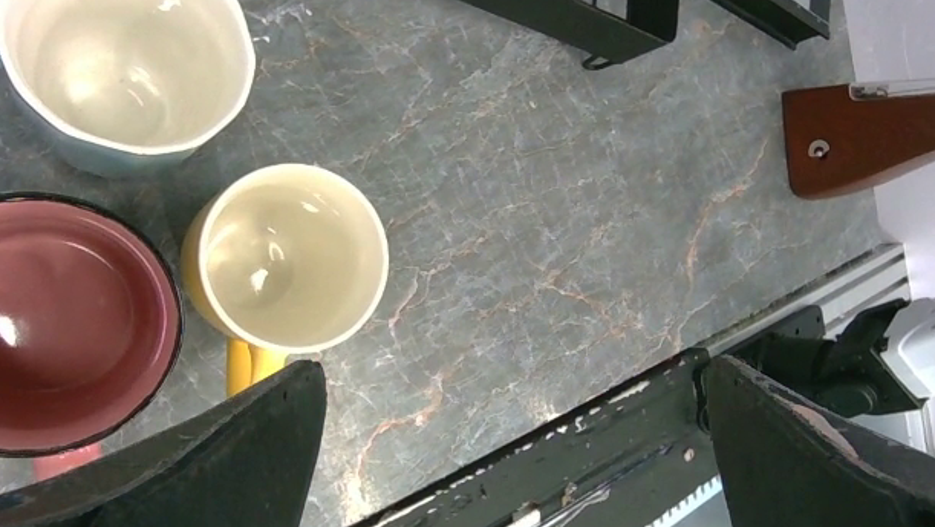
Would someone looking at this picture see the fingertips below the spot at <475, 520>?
no
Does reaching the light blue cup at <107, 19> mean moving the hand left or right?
left
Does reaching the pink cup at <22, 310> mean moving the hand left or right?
left
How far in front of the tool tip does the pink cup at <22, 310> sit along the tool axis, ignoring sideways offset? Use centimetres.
roughly 10.3cm
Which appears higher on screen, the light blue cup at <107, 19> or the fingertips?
the light blue cup at <107, 19>
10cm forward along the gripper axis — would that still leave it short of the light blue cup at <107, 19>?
yes
